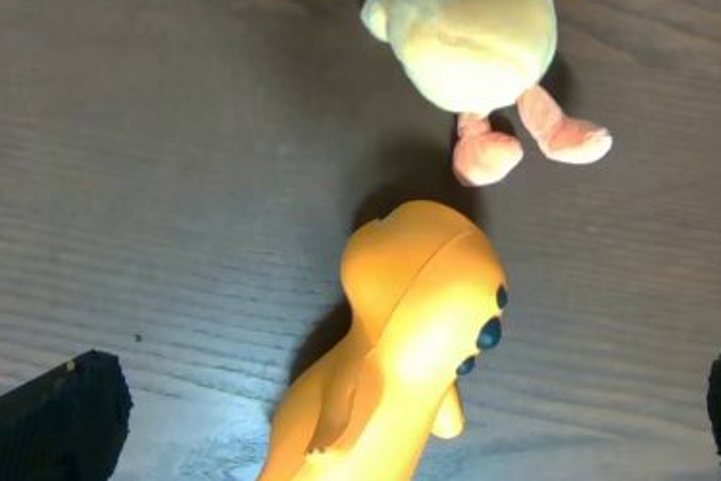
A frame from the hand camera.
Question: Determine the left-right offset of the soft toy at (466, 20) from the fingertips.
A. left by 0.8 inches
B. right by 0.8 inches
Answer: B. right by 0.8 inches

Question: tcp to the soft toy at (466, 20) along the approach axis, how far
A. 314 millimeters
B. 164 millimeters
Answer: B. 164 millimeters

